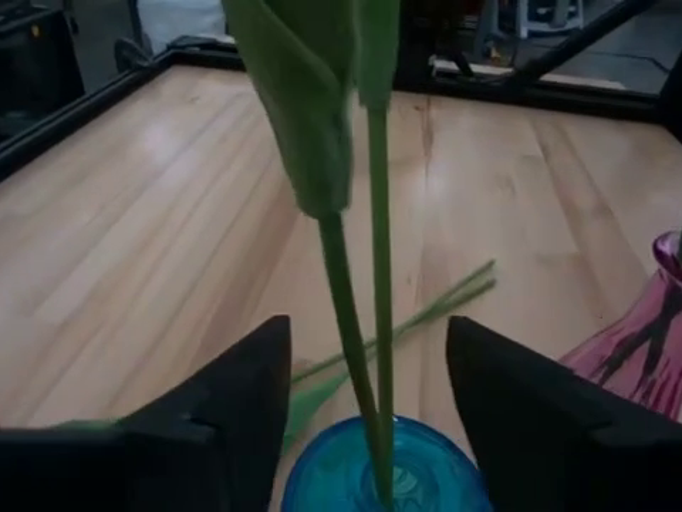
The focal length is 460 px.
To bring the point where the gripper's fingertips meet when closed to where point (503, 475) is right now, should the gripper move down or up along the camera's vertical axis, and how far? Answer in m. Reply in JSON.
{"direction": "down", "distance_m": 0.018}

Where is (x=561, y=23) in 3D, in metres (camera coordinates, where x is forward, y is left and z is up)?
(2.777, -1.327, 1.397)

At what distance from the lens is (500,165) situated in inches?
20.55

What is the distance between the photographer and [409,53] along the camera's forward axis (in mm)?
664

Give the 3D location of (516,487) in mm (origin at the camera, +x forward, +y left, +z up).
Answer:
(75, -29, -38)

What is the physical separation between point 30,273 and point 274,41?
0.34 m

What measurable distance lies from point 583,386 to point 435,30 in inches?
26.59

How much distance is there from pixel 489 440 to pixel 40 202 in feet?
1.44

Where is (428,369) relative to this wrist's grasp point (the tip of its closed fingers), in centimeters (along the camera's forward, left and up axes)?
(18.4, -4.7, -5.2)

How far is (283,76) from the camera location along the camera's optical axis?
0.240 ft

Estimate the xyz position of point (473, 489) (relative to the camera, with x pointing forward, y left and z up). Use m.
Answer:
(0.165, -0.048, -0.084)

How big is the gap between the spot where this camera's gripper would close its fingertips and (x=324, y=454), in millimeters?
92

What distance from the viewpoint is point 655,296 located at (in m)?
0.16

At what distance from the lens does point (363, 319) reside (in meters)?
0.32

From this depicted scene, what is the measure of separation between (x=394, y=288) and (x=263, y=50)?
0.29 meters

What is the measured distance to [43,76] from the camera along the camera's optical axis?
6.689 ft

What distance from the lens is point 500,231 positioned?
0.42m

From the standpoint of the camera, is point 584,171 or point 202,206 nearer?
point 202,206

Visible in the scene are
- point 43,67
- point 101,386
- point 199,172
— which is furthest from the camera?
point 43,67

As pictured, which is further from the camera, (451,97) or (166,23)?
(166,23)

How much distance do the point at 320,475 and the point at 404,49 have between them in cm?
62.6

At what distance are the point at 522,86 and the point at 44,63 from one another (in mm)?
2196

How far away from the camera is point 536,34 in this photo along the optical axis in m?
2.73

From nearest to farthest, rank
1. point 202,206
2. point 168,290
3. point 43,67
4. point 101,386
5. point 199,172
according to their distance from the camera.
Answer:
1. point 101,386
2. point 168,290
3. point 202,206
4. point 199,172
5. point 43,67

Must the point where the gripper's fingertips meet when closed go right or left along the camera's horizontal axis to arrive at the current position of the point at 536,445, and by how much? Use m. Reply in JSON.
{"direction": "right", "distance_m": 0.021}

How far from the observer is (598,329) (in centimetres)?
33.2

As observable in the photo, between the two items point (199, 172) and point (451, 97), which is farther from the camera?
point (451, 97)
